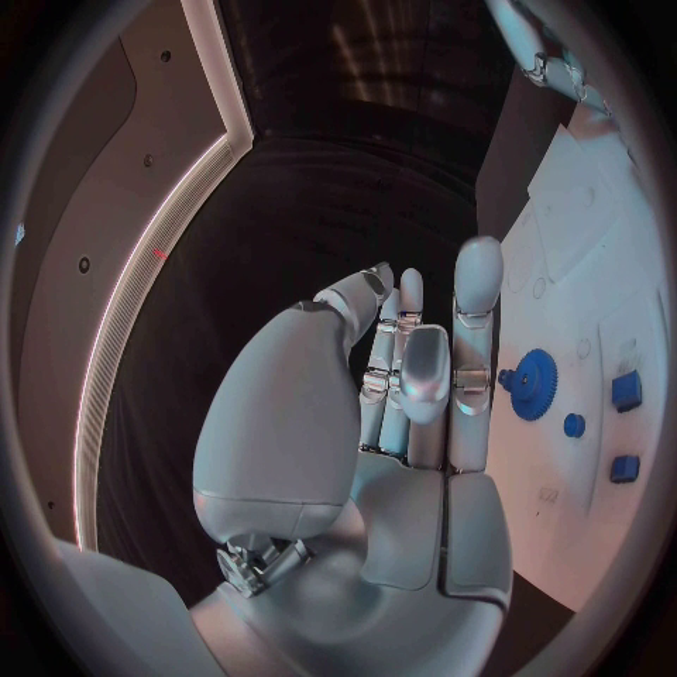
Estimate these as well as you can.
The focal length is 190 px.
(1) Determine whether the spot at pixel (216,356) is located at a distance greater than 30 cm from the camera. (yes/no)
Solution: yes
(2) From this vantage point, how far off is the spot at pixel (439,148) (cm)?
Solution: 79
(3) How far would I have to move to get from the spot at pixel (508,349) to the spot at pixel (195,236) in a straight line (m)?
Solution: 1.33
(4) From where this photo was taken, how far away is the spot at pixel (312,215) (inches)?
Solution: 30
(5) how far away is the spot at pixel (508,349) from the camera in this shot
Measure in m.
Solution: 0.21
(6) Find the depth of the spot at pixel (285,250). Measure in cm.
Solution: 71
